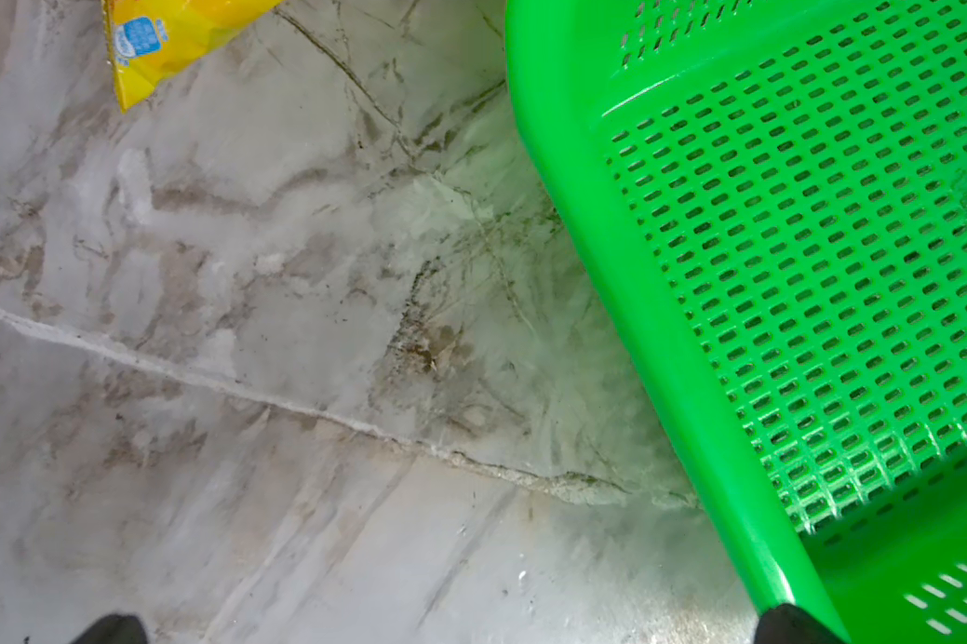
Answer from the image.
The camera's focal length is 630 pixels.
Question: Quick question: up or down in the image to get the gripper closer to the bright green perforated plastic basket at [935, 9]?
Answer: up

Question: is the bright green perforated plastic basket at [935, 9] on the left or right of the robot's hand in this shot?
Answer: right

